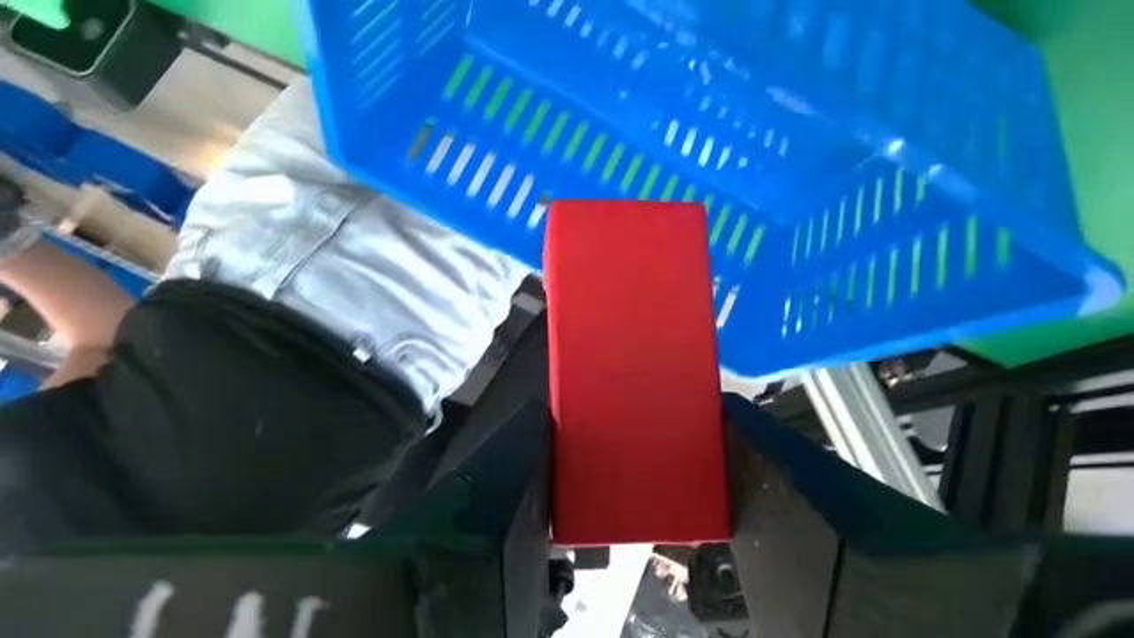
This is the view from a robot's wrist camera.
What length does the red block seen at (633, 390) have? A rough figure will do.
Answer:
0.06 m
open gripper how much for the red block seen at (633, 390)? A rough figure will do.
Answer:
0.03 m
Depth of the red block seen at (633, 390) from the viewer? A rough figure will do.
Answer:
0.09 m
